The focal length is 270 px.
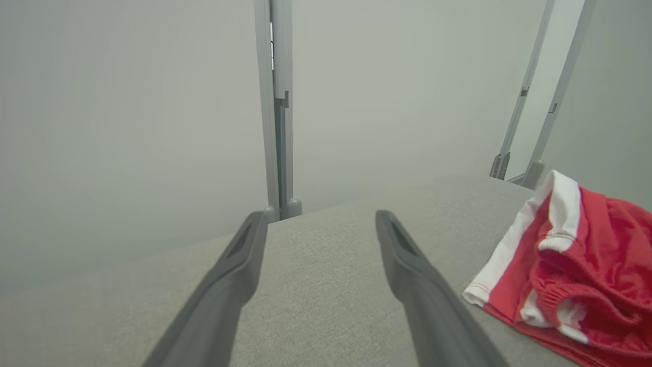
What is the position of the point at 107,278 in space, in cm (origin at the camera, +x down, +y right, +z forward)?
(9.6, -22.1, 26.9)

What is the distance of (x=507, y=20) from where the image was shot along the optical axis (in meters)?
0.827

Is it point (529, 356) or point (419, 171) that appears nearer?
point (529, 356)

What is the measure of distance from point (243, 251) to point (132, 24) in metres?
0.486

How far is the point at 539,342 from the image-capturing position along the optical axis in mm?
207

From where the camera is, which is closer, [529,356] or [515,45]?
[529,356]

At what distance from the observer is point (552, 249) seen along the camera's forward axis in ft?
0.732

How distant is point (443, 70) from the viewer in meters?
0.782

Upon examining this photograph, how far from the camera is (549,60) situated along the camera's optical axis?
0.931 metres

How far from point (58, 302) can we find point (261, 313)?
0.626 ft

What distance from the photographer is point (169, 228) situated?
54.0 centimetres

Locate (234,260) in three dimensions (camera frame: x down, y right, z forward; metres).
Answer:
(0.023, -0.027, 0.080)

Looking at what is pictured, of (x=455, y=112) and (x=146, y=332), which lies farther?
(x=455, y=112)

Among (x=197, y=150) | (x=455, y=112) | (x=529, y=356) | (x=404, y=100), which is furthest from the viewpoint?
(x=455, y=112)

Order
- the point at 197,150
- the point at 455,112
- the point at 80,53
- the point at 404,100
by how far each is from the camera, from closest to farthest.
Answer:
the point at 80,53
the point at 197,150
the point at 404,100
the point at 455,112

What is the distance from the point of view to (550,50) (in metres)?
0.925

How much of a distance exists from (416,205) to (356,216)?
0.340ft

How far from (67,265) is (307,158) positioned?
1.653 ft

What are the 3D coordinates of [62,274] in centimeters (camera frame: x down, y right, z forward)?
(16.1, -46.3, 46.1)

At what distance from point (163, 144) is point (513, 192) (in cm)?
63.5

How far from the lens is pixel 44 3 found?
33.3 centimetres

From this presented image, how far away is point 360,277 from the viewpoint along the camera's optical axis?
26.8 centimetres

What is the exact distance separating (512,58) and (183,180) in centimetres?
108.2
